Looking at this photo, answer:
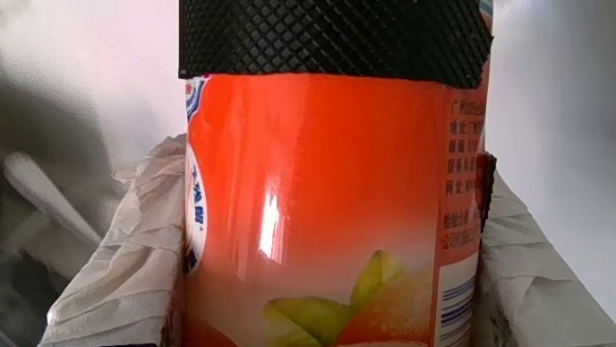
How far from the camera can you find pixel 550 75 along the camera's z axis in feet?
0.84

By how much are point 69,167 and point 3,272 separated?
0.16m

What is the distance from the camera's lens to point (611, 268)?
283mm

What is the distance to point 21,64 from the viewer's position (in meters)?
0.44

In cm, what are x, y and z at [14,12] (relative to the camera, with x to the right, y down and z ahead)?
(-21.7, -11.9, 41.3)

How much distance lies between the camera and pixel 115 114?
413 millimetres

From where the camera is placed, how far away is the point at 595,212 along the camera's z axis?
0.898ft

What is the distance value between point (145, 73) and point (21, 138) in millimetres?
182

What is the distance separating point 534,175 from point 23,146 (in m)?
0.41

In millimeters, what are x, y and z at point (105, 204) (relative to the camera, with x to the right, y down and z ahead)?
(-160, 25, 443)

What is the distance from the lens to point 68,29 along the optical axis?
15.52 inches

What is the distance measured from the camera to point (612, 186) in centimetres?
26.5

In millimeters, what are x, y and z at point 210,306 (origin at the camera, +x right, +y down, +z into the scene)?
(-16, 22, 95)

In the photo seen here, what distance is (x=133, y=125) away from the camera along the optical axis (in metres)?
0.41

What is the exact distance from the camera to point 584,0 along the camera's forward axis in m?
0.24

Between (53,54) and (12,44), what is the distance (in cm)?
4.6
